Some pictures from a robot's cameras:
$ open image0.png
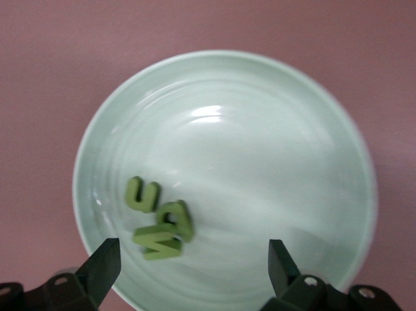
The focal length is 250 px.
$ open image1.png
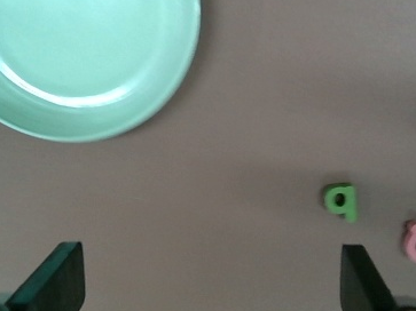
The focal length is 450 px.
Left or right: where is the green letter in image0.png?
left

